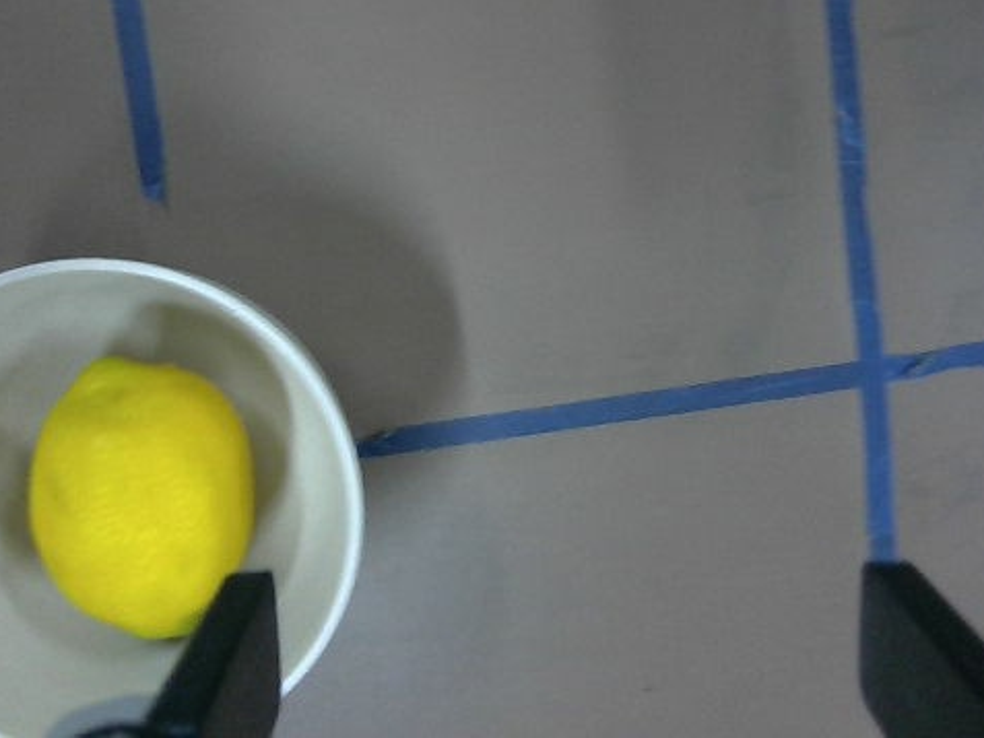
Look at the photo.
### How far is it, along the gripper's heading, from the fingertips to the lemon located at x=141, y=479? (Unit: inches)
around 4.9 inches

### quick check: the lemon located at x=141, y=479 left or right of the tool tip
left

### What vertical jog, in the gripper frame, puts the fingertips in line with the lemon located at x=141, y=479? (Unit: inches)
down 1.0 inches

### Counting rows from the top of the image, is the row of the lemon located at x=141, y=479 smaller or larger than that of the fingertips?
smaller

